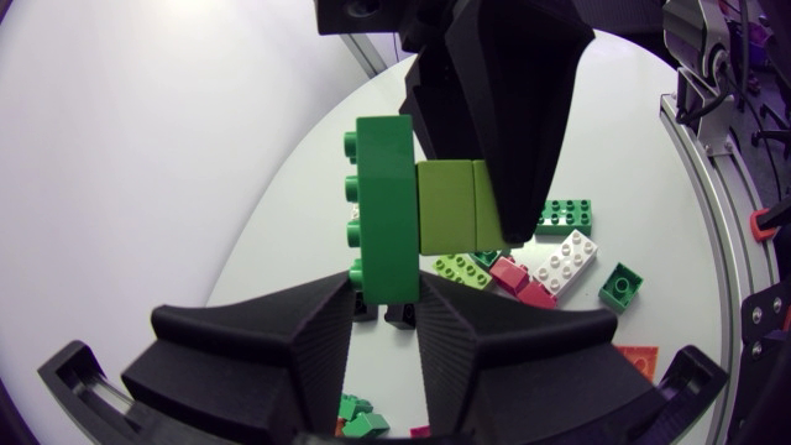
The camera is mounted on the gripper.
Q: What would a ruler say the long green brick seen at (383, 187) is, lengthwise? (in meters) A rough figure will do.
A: 0.07 m
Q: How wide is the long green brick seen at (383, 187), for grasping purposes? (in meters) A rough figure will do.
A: 0.02 m
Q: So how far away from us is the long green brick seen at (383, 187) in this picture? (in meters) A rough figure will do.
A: 0.10 m
